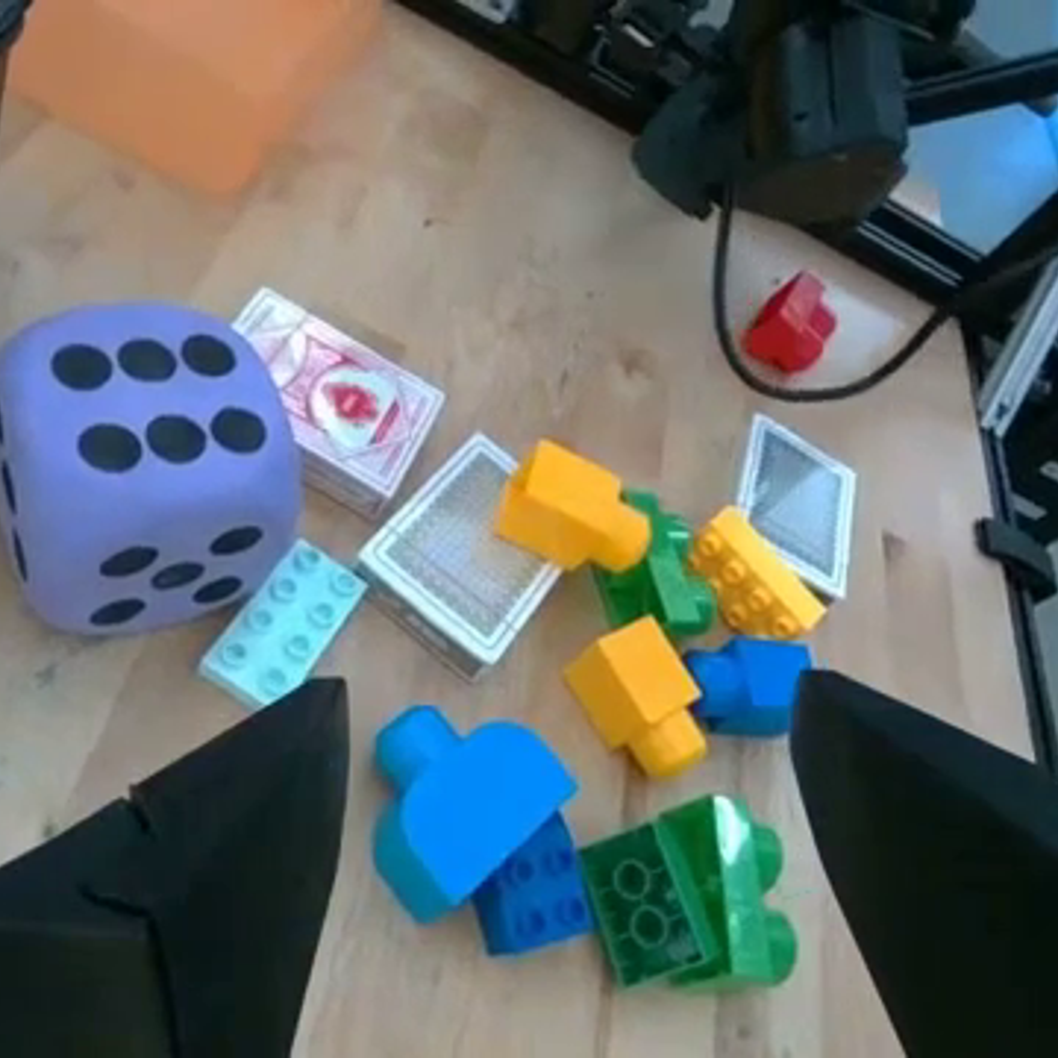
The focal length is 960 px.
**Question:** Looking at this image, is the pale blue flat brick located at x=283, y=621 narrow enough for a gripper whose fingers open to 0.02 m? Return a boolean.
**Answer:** false

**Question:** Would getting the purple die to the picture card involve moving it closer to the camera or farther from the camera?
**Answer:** farther

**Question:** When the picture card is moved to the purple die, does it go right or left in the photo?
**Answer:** left

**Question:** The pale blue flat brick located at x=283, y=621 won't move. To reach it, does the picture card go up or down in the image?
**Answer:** down

